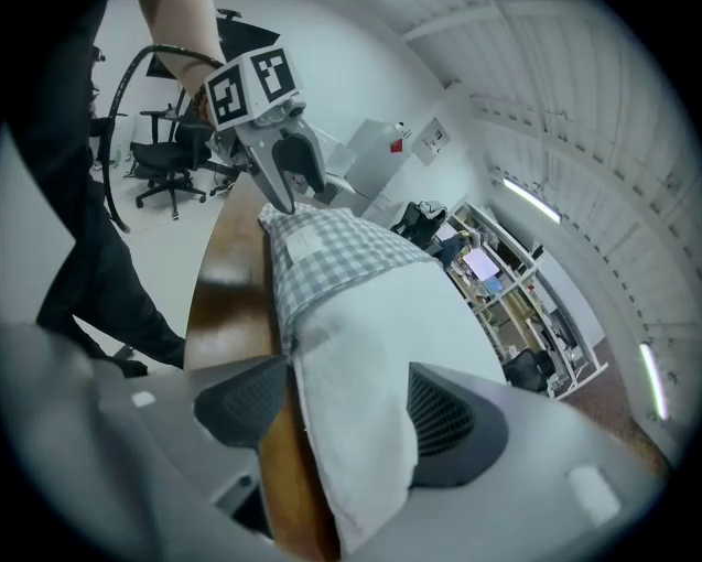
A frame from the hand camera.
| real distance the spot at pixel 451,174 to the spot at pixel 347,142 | 1.8 meters |
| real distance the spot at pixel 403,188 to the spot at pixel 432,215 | 0.9 meters |
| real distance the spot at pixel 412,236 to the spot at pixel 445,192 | 1.5 meters |
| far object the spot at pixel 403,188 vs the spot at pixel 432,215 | The spot at pixel 403,188 |
